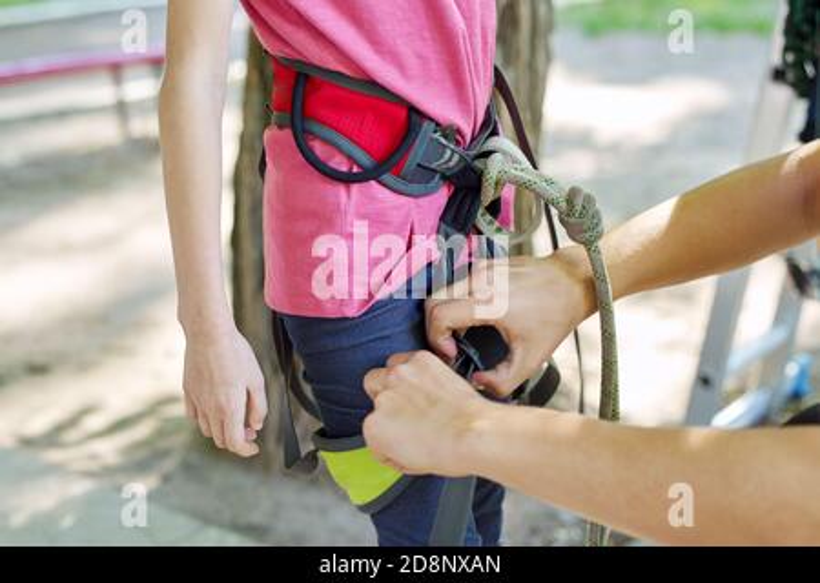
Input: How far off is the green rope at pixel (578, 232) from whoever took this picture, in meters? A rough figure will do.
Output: 1.30
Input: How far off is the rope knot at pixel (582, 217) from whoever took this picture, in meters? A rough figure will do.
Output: 1.30
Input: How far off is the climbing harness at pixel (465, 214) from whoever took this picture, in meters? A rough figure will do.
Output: 1.42
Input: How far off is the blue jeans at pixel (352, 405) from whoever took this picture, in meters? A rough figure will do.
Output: 1.41
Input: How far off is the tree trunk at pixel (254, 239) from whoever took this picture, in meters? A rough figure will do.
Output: 2.29
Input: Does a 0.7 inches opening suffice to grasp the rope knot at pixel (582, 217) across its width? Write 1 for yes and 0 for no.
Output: 0
